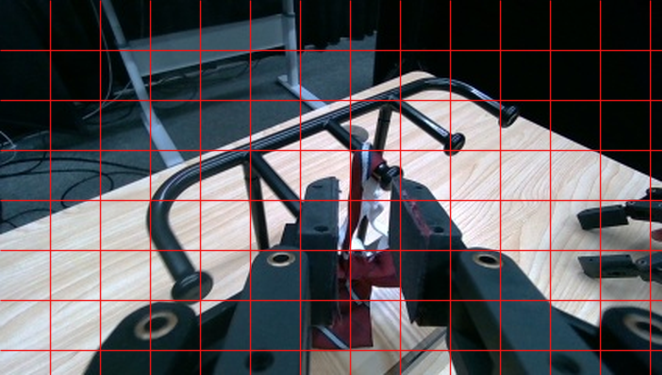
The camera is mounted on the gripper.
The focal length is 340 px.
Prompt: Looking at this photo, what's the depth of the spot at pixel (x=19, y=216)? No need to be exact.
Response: 1181 mm

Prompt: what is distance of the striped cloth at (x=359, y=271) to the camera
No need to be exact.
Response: 217 mm

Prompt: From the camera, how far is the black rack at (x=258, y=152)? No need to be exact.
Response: 152 mm

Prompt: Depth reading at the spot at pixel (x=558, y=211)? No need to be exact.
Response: 389 mm

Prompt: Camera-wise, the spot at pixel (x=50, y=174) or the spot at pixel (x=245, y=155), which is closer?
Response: the spot at pixel (x=245, y=155)

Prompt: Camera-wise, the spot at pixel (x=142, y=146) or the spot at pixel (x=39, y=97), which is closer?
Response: the spot at pixel (x=39, y=97)

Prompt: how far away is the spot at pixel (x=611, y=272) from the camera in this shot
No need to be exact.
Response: 304 mm

